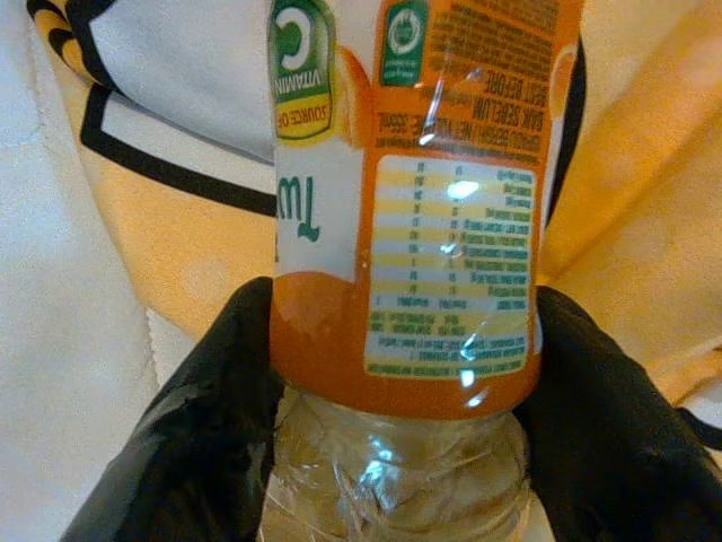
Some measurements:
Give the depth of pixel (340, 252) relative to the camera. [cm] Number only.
6.0
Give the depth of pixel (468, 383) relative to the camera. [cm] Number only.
6.1
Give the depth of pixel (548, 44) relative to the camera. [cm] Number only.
6.3
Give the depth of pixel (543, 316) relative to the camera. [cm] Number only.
7.4
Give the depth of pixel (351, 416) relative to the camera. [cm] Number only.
6.5
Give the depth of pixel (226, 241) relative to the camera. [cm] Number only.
11.2
